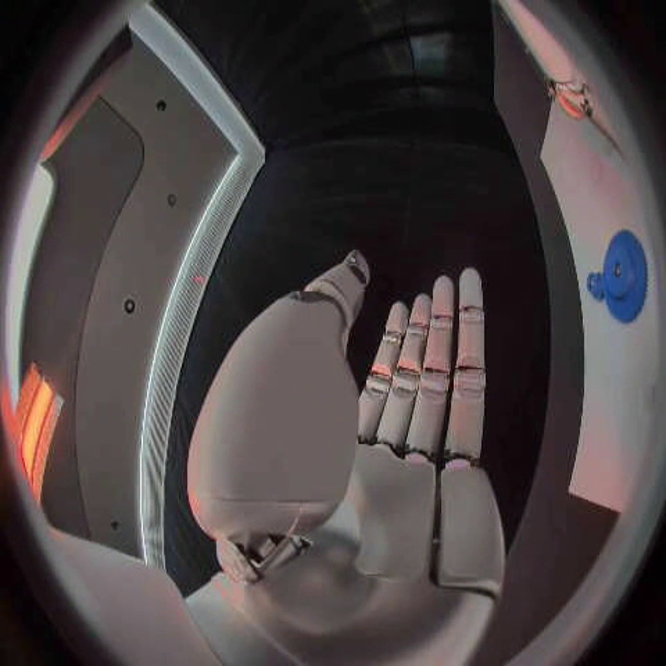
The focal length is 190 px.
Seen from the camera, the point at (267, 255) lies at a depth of 89.5 cm.
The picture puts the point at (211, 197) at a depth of 109.6 cm.
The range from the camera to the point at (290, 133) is 108.5 cm.
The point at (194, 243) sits 104.5 cm from the camera.
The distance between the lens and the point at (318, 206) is 84.1 cm.
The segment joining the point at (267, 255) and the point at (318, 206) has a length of 32.6 cm.
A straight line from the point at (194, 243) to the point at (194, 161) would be 52.8 cm long.
